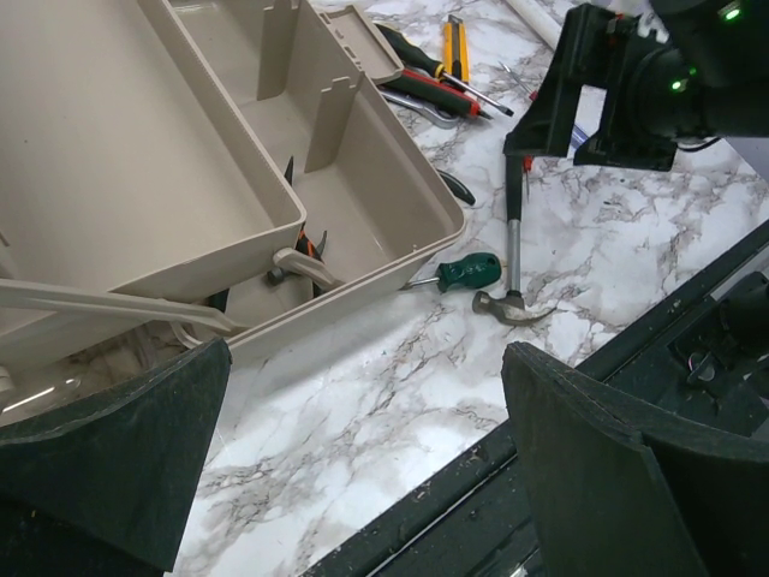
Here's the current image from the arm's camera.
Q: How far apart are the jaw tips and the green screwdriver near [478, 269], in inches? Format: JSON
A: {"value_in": 12}
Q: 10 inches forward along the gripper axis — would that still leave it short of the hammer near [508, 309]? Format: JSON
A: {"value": false}
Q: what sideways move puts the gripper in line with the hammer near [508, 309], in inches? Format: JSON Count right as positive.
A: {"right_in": 5}
